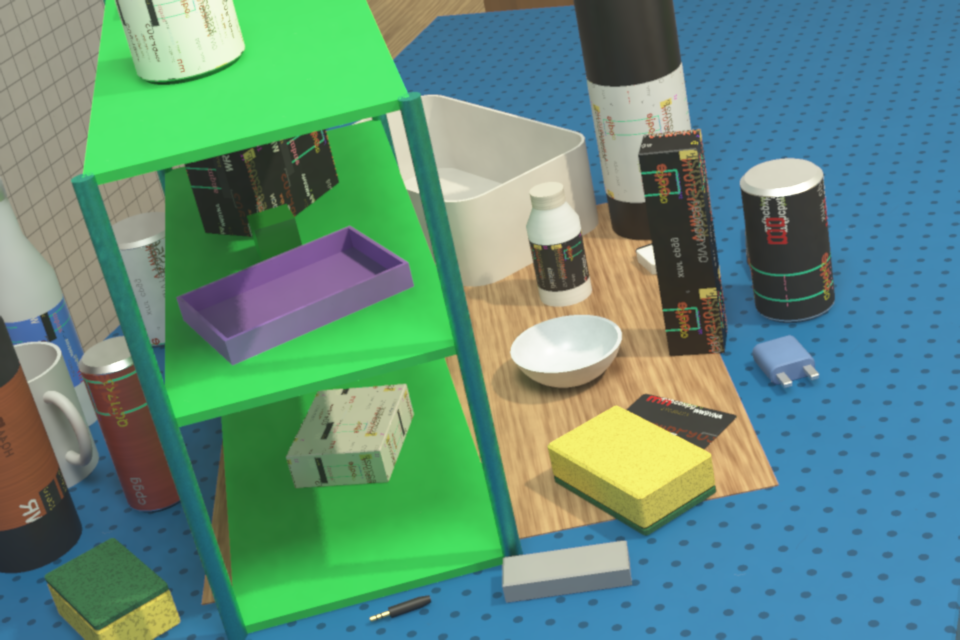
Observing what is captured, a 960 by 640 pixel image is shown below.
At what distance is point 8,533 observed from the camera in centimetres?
117.0

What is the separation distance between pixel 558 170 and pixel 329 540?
487 mm

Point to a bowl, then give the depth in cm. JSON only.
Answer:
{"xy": [567, 349], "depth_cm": 130.9}

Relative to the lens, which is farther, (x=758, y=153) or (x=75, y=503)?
(x=758, y=153)

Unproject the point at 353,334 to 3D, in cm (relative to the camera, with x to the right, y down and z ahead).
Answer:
(-8.4, 1.0, 103.8)

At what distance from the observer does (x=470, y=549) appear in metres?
1.089

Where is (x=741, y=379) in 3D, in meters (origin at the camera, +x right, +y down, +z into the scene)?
(0.205, 0.047, 1.231)

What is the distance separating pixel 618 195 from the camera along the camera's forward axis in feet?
4.815

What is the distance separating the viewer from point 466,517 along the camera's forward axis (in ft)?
3.688

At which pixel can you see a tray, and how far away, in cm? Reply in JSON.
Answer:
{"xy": [294, 293], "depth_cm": 110.4}

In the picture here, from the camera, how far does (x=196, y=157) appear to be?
91.4 centimetres

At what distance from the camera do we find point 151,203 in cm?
189.4

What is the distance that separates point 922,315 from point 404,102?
544 mm

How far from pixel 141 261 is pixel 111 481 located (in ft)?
0.787

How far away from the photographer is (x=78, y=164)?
1763 mm

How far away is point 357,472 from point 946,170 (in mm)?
666

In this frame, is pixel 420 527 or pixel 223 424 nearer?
pixel 420 527

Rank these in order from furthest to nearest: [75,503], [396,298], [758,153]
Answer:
[758,153], [75,503], [396,298]

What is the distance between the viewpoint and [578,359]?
1.297 meters
